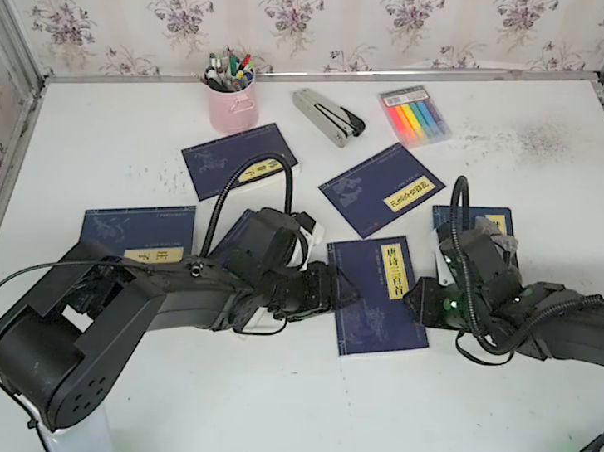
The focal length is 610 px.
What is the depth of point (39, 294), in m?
0.504
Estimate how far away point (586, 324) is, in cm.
57.8
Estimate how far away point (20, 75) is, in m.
1.221
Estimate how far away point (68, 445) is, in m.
0.545
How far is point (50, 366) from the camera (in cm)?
46.9
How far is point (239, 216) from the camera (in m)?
1.016
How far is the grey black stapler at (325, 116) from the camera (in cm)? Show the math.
True size: about 15.5 cm
Endpoints: (291, 98), (359, 135)
Size in the image = sqrt((359 - 291)^2 + (135 - 98)^2) = 77 px
Depth = focal length * true size / size in the image = 610 * 15.5 / 77 = 122.8 cm
